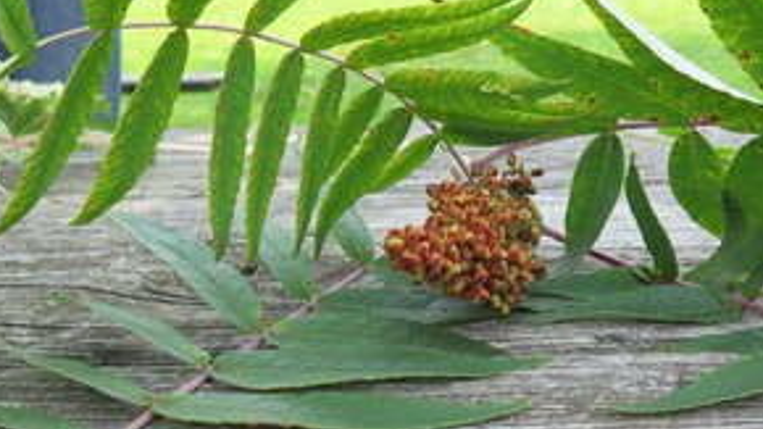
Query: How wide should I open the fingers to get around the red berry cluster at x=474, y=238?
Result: approx. 1.7 inches
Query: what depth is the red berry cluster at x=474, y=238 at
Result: approx. 23.6 inches
